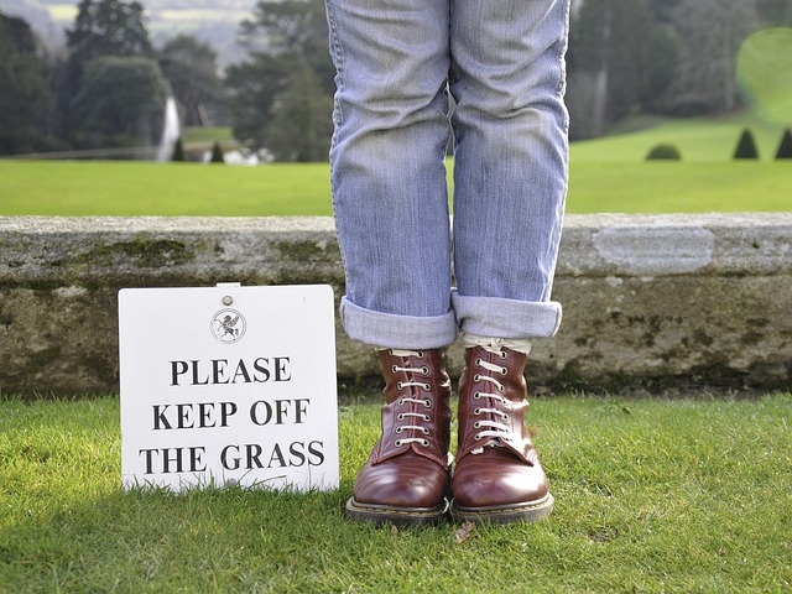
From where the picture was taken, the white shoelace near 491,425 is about 1.48 metres away.
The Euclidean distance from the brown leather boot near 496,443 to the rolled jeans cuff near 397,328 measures 0.16 metres.
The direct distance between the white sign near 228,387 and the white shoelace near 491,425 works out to 0.30 metres.
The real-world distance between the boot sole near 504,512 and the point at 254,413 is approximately 0.31 metres.
